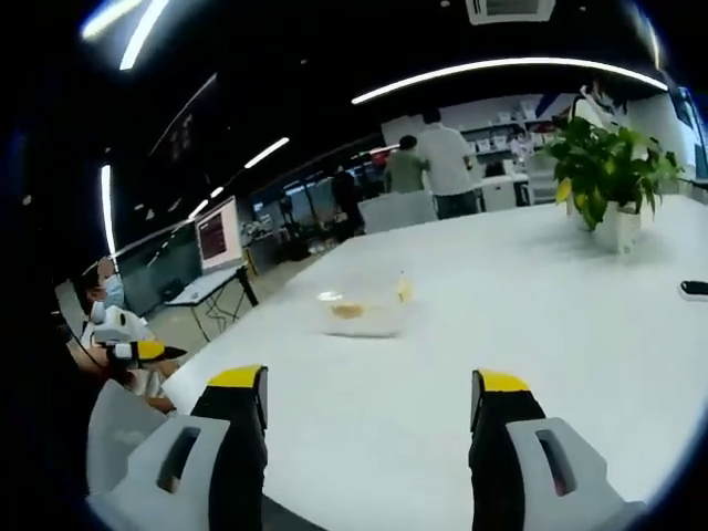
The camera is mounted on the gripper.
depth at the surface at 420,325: 39 cm
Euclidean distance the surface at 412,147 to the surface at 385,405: 254 cm
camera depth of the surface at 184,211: 429 cm
